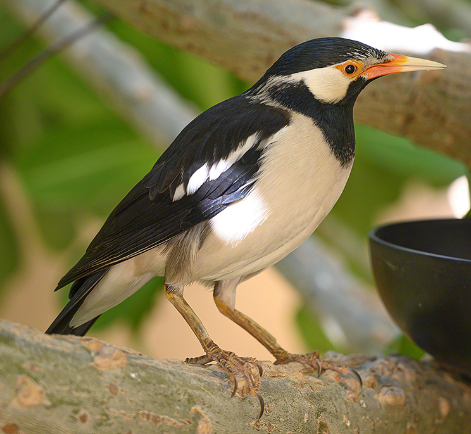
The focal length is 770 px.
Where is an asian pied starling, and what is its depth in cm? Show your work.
Location: (236, 196)
Edges: (84, 332), (372, 50)
Span in the image = sqrt((372 - 84)**2 + (332 - 50)**2) = 403 px
Actual span ~ 17.7 cm
Depth = focal length * actual span / span in the image = 770 * 17.7 / 403 = 33.8 cm
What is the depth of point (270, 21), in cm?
44.3
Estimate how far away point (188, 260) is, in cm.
34.3
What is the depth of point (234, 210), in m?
0.331
